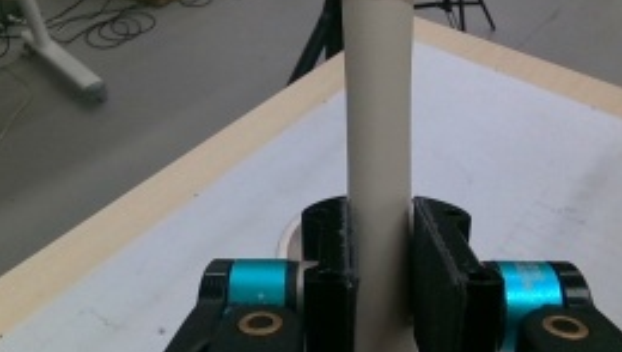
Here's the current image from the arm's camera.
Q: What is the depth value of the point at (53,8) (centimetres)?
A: It's about 220.4 cm away.
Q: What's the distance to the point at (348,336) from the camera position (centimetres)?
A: 7.7 cm, roughly.
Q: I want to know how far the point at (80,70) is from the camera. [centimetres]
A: Maybe 172.9 cm.
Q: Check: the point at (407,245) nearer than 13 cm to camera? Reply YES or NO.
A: YES
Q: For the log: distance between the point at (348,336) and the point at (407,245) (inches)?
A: Best guess: 1.2 in.
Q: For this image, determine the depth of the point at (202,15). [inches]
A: Close to 85.1 in.
